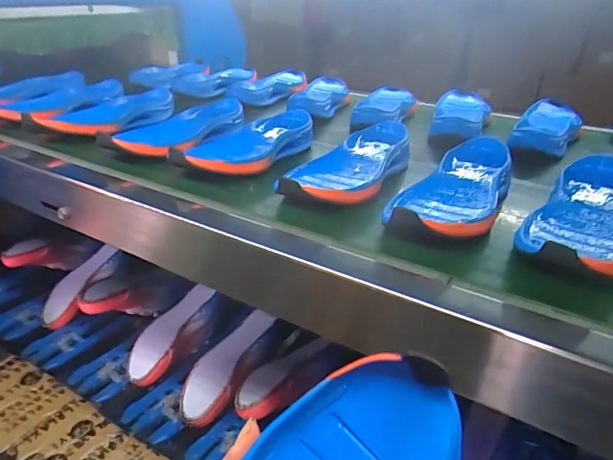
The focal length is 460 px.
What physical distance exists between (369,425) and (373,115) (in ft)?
1.938

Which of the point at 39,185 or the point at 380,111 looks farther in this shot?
the point at 380,111

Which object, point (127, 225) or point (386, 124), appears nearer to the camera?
point (127, 225)

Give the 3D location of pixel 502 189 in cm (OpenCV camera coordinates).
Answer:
(23.6, -4.9, 55.0)

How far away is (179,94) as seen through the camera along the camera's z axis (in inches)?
36.90

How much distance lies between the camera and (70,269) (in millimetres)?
1047

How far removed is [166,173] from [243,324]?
13.63 inches

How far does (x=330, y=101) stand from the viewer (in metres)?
0.859

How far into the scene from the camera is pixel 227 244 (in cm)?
46.3

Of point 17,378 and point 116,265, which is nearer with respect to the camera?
point 17,378

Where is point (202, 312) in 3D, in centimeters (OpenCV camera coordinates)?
(-20.0, 16.0, 87.7)

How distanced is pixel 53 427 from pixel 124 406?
0.109 metres

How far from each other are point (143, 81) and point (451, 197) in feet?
2.432

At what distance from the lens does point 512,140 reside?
0.658 metres

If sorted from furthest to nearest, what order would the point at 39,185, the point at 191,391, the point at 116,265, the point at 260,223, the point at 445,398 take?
the point at 116,265
the point at 191,391
the point at 39,185
the point at 260,223
the point at 445,398

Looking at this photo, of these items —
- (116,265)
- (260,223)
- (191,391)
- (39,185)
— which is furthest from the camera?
(116,265)

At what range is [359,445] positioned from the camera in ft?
0.802

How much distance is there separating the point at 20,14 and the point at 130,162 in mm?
632

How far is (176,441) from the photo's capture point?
725 millimetres

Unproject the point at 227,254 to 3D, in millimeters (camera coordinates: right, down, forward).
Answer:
(-81, 25, 468)

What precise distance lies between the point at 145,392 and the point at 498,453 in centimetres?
57.0

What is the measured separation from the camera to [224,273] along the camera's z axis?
0.479 metres

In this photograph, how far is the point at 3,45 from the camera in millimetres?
976
